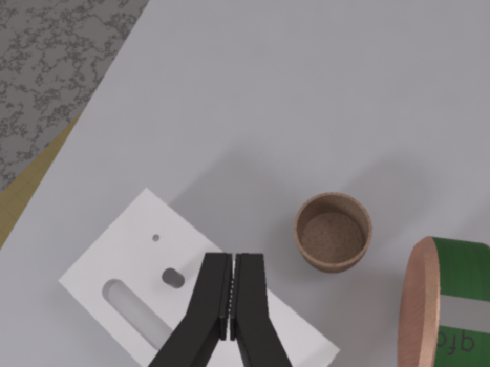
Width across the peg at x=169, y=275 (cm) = 0.9 centimeters
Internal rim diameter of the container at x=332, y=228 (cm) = 4.2 centimeters
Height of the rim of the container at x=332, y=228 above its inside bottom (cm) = 2.6 centimeters
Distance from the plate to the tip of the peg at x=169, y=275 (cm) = 1.4 centimeters
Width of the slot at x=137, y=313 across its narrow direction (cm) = 1.4 centimeters
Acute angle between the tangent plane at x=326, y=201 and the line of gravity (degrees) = 3 degrees
